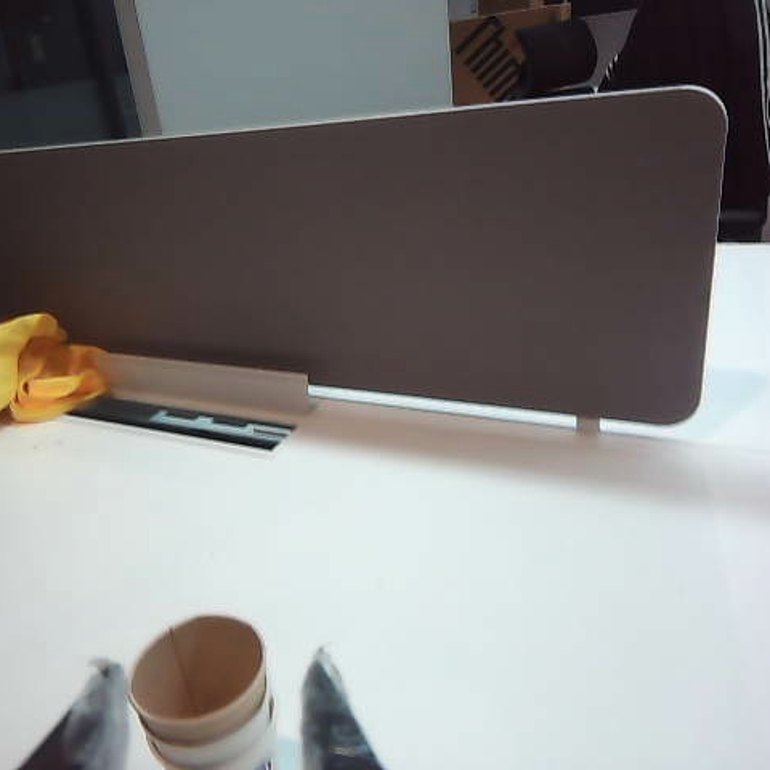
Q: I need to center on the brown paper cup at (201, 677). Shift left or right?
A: left
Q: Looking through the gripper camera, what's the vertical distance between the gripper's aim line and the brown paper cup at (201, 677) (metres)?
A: 0.299 metres down
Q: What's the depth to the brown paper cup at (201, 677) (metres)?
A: 0.439 metres
